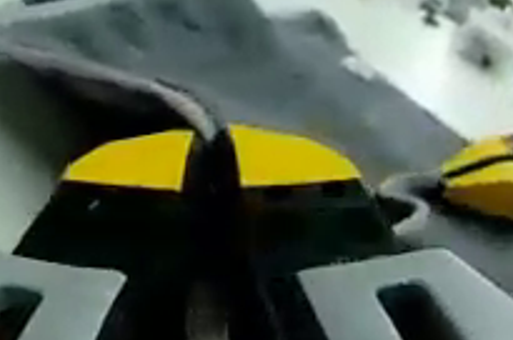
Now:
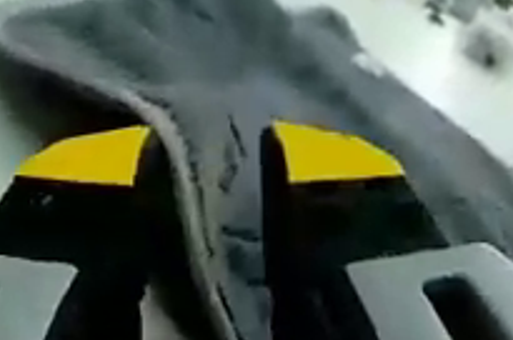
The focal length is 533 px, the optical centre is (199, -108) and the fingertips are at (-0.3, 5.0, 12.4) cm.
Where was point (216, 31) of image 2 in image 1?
[204, 39]
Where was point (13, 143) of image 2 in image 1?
[4, 159]
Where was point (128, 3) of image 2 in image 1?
[112, 17]
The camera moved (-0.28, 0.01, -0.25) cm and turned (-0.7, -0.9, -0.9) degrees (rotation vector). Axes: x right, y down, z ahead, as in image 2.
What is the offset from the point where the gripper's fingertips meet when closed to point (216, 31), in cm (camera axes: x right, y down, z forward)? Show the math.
Same point in image 1: (204, 39)
Lens distortion: small
With the camera's turn undone = (204, 39) rotated by (0.7, 0.9, 0.9) degrees = (210, 32)
Parallax in x = 210 - 216 = -6 px, too small to triangulate
Depth ≈ 27.6 cm
Right of the camera ≈ 0.9 cm
Down from the camera ≈ 7.4 cm
Offset = (right, down, depth) - fingertips = (0.9, 7.4, 27.6) - (-0.3, 5.0, 12.4) = (1.2, 2.4, 15.2) cm
Is that point where the fingertips would close? no
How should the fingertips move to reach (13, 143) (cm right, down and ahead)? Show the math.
Same point in image 1: (4, 159)
Lens distortion: too large to triangulate
Depth ≈ 14.9 cm
Right of the camera ≈ -5.9 cm
Down from the camera ≈ 8.0 cm
Offset = (right, down, depth) - fingertips = (-5.9, 8.0, 14.9) - (-0.3, 5.0, 12.4) = (-5.6, 3.0, 2.5) cm
Is that point where the fingertips would close? no
